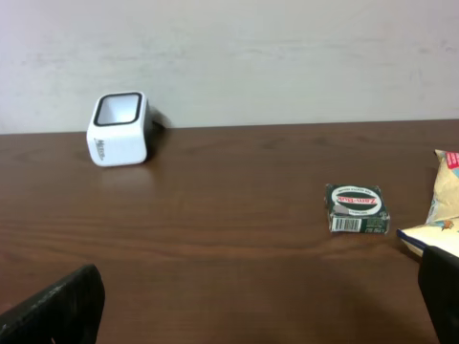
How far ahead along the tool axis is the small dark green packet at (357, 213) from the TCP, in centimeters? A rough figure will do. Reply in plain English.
The axial distance from the jaws to the small dark green packet at (357, 213) is 22 centimeters.
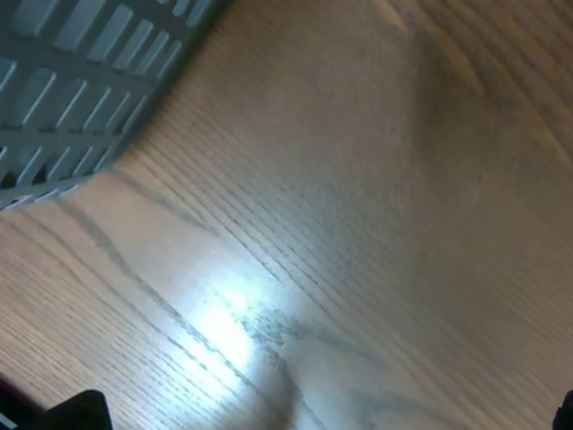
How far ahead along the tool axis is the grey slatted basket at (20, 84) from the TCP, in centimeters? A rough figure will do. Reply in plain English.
The axial distance from the jaws to the grey slatted basket at (20, 84) is 11 centimeters.
